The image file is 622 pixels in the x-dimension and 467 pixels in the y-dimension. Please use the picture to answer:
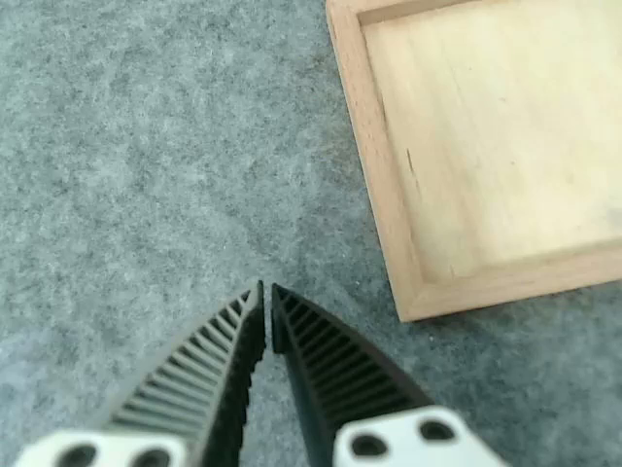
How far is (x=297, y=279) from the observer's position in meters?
0.139

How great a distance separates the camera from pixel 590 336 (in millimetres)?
127

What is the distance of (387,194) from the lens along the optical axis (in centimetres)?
13.8

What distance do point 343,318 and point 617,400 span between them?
3.14 inches

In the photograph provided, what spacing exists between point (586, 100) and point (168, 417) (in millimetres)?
151

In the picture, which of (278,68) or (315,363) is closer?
(315,363)

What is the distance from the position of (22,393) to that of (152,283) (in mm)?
53

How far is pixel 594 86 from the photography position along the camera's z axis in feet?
0.466

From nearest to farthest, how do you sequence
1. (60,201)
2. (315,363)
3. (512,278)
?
1. (315,363)
2. (512,278)
3. (60,201)

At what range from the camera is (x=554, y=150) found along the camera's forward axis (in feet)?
0.457

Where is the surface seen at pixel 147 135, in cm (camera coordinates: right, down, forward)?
(-5.7, -3.6, 15.6)

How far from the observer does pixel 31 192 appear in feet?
0.511

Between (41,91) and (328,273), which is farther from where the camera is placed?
(41,91)

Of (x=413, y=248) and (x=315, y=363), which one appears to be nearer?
(x=315, y=363)

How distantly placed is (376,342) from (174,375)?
2.54 inches

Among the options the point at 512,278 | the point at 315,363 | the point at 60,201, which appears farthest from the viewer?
the point at 60,201

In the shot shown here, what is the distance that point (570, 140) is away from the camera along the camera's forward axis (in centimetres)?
13.9

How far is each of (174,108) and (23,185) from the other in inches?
2.37

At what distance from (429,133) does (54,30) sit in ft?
0.484

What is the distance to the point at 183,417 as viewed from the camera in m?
0.079

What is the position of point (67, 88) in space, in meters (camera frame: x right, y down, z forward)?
(-0.090, -0.055, 0.164)

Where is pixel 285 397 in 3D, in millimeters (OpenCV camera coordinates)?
(-7, 48, 132)

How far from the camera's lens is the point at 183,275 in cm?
14.4
